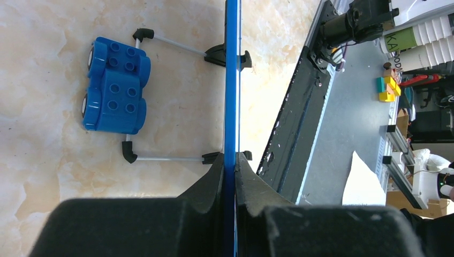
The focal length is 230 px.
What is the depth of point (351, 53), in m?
0.664
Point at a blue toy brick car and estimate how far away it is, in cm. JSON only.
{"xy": [114, 104], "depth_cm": 21.8}
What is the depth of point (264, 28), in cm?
42.5
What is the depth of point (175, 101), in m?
0.300
